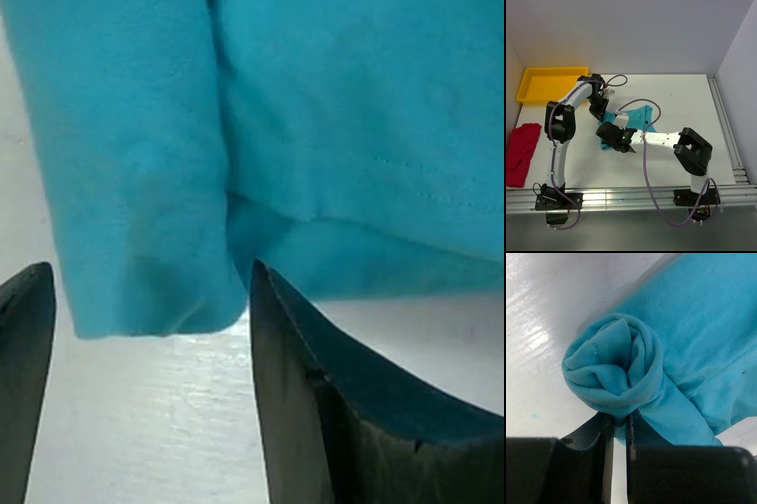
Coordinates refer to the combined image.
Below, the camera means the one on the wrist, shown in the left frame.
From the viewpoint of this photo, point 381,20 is 17.8 cm away.
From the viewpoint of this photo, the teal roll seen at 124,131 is 17.6 cm away.
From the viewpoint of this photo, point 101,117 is 17.6 cm away.
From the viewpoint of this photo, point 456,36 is 17.5 cm away.
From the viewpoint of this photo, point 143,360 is 22.6 cm away.
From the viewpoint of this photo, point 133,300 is 18.6 cm away.
